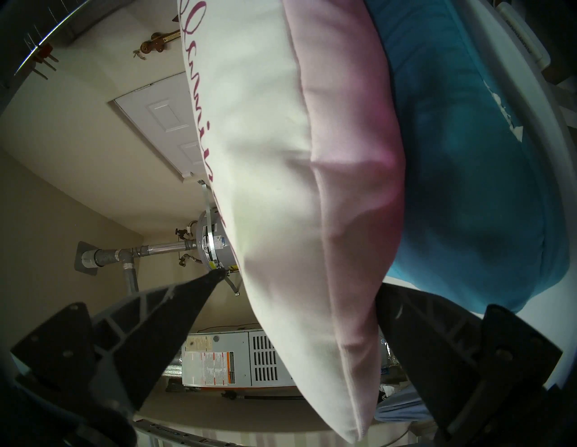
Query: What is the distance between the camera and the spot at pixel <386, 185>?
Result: 0.087 metres
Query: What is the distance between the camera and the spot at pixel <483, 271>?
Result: 0.094 metres
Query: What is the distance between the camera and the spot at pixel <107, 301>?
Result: 1.968 metres
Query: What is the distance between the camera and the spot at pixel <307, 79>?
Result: 0.076 metres
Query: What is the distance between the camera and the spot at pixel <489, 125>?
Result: 0.091 metres
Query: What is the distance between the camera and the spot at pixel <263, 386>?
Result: 1.250 metres
